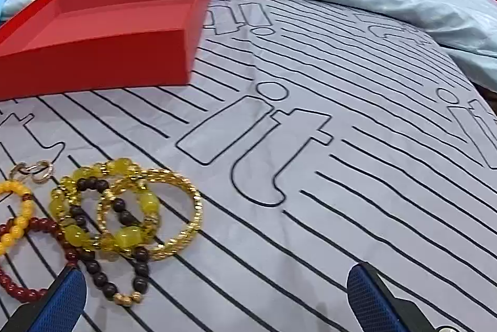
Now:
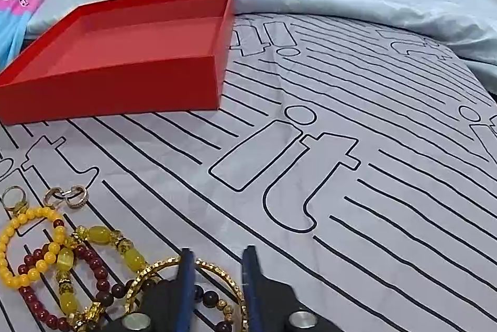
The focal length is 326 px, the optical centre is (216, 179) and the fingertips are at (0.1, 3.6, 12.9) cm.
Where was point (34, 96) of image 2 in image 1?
[5, 73]
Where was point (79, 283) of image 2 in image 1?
[43, 258]
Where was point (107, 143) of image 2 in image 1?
[75, 119]
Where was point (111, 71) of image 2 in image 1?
[80, 45]
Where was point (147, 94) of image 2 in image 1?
[117, 70]
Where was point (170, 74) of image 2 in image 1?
[139, 47]
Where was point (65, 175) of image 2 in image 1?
[31, 150]
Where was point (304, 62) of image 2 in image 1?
[279, 41]
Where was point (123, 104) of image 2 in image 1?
[92, 80]
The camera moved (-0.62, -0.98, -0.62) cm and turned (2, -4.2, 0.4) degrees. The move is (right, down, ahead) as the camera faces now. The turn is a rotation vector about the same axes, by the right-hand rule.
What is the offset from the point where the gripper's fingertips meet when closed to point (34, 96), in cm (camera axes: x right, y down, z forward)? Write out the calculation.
In image 1: (5, 73)
Lens distortion: too large to triangulate
Estimated depth ≈ 26.5 cm
Right of the camera ≈ -17.2 cm
Down from the camera ≈ -7.8 cm
From the fingertips = (right, down, depth) - fingertips = (-17.2, -7.8, 26.5) - (0.1, 3.6, 12.9) = (-17.3, -11.4, 13.6) cm
Between the fingers? no
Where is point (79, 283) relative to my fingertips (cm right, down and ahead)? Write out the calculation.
In image 1: (43, 258)
Lens distortion: noticeable, but triangulation still works here
Corrected for the turn = (43, 258) rotated by (-2, 4.2, -0.4) degrees = (72, 268)
Disparity in y = 268 - 283 = -15 px
Pixels from centre = 268 - 179 = 89 px
Depth = (focal length * move down - pixels from centre * move ahead) / disparity = (326 * (-0.98) - 89 * (-0.62)) / (-15) = (-319.48 - (-55.18)) / (-15) = -264.3 / (-15) = 17.6 cm
Right of the camera ≈ -8.2 cm
Down from the camera ≈ 6.2 cm
From the fingertips = (right, down, depth) - fingertips = (-8.2, 6.2, 17.6) - (0.1, 3.6, 12.9) = (-8.3, 2.6, 4.7) cm
Between the fingers? no
